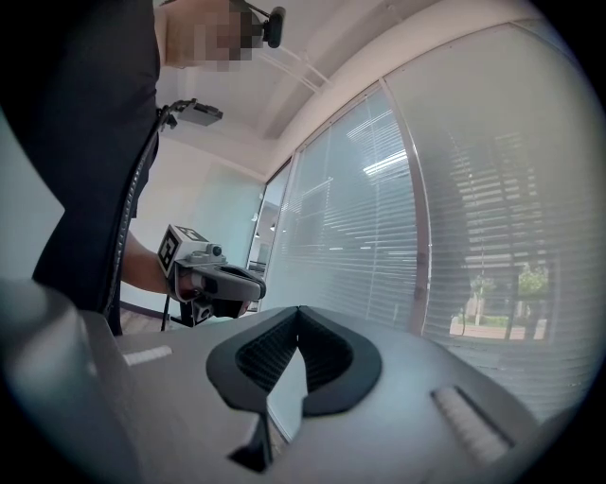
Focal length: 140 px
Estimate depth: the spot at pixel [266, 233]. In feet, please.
Approximately 7.0 feet.
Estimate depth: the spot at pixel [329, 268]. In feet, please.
Approximately 2.3 feet.
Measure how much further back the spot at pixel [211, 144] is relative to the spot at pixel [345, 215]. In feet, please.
Approximately 3.8 feet.
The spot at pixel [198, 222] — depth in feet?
Approximately 5.5 feet.
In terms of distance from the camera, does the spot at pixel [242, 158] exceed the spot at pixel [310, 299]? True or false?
True.
